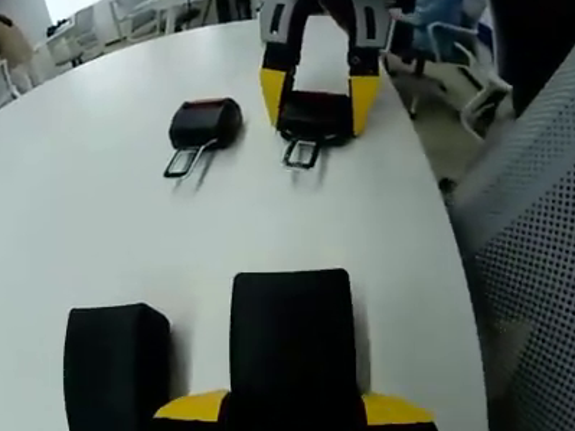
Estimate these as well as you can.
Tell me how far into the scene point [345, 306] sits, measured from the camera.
11.9 cm
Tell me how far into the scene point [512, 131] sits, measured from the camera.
14.3 cm
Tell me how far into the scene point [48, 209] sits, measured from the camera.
21.3 cm
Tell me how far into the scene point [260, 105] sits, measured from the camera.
26.8 cm
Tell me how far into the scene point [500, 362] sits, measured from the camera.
12.7 cm
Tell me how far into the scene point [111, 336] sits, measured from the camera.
11.4 cm
